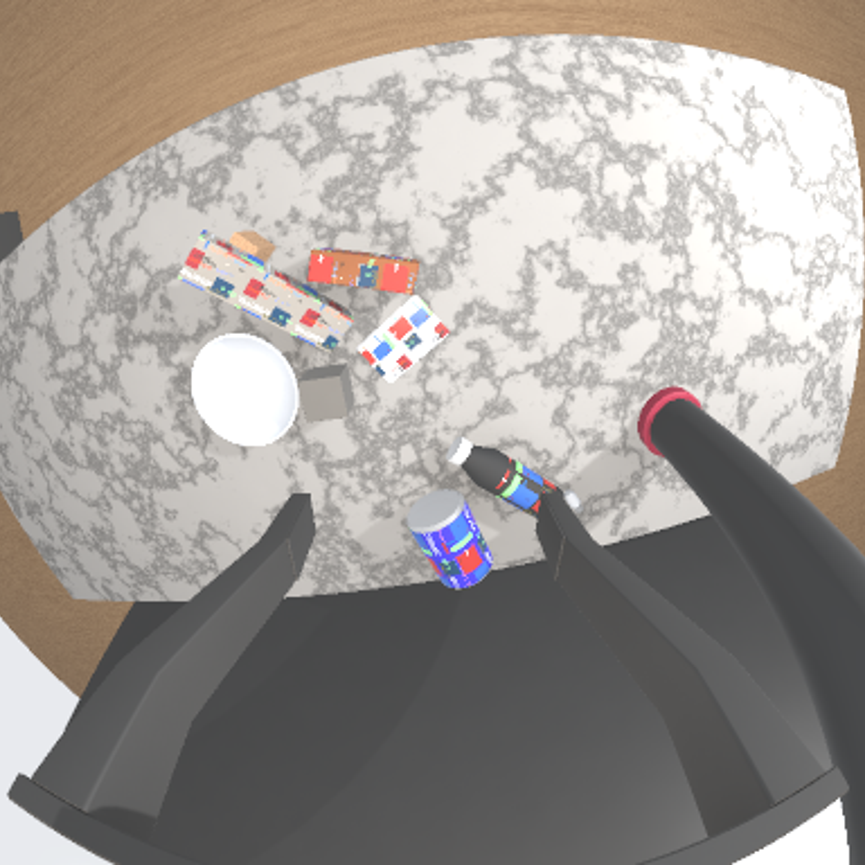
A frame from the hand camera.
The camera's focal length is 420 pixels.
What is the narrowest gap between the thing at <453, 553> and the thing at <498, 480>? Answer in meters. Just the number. 0.02
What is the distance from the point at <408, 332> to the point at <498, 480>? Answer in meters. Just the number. 0.19
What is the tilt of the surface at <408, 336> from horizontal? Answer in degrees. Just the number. 0
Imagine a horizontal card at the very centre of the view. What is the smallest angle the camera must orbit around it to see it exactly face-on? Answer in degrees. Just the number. 26
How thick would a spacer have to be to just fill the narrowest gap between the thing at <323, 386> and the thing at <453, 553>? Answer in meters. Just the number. 0.14
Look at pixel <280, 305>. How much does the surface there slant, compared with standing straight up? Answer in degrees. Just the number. 64
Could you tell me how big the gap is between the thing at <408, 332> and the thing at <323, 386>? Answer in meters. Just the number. 0.02
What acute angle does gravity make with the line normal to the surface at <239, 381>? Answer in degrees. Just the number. 0
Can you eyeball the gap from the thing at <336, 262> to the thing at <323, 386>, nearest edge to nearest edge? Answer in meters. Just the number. 0.09
